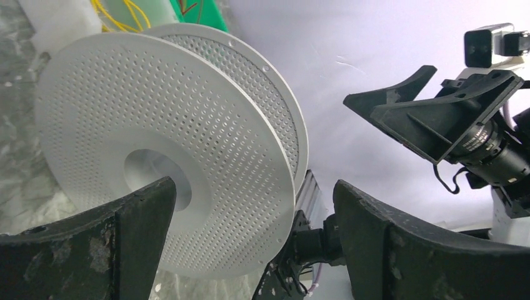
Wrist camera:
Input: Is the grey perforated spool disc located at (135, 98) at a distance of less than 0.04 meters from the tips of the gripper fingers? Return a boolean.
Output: false
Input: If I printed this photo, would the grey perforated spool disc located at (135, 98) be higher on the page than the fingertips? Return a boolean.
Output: true
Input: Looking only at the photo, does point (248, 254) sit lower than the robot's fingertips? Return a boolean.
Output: true
